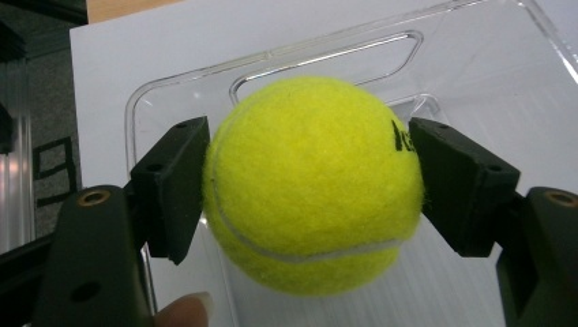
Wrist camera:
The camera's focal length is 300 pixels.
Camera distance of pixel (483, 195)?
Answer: ~2.9 inches
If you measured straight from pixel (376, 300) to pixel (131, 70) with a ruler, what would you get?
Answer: ~8.2 inches
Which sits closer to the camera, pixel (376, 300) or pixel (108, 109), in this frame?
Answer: pixel (376, 300)
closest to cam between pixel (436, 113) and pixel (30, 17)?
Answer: pixel (436, 113)
